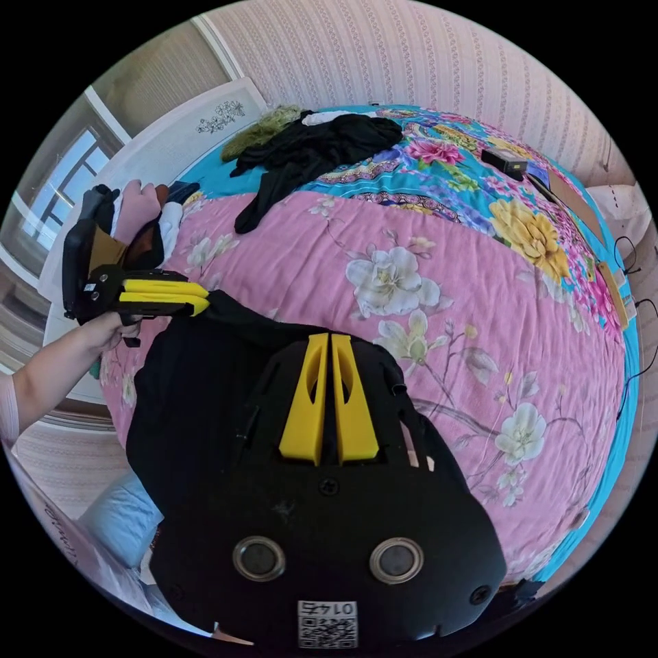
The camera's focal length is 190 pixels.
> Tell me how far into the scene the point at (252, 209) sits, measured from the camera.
35.2 cm.
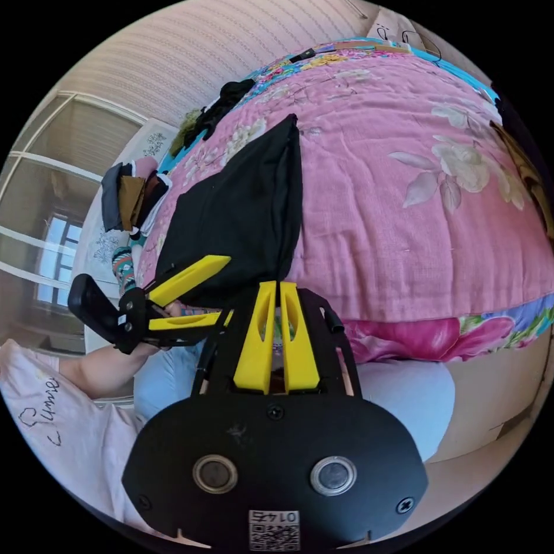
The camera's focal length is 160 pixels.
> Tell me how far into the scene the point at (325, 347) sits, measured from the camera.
7.0 cm.
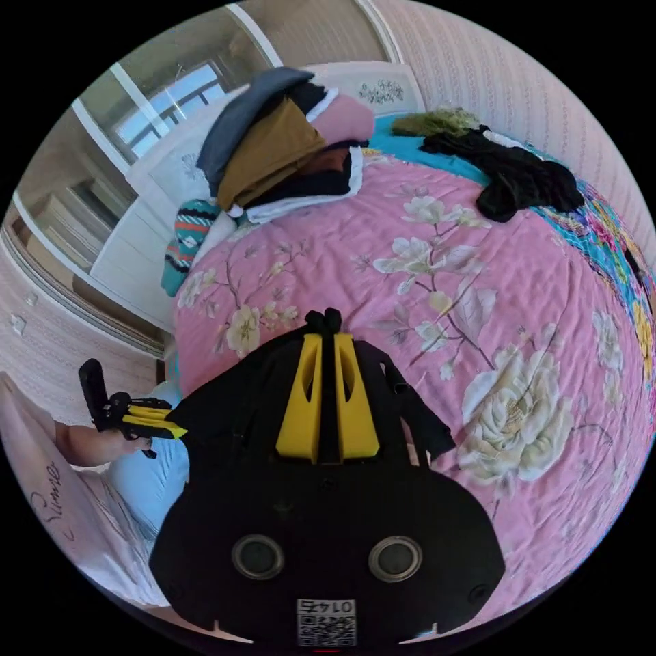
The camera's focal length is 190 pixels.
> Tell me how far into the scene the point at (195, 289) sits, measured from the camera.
42.5 cm.
